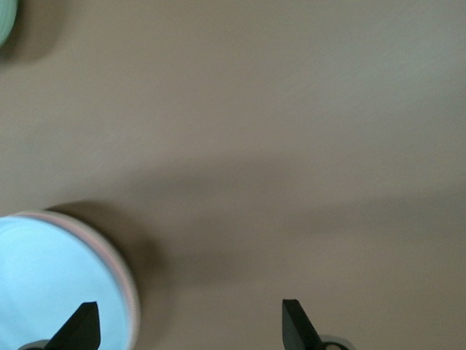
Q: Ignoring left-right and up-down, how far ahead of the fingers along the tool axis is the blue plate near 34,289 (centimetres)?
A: 16.1 cm
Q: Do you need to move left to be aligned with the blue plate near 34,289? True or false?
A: True
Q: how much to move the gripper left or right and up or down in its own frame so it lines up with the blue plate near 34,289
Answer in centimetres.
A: 17.8 cm left / 6.2 cm down
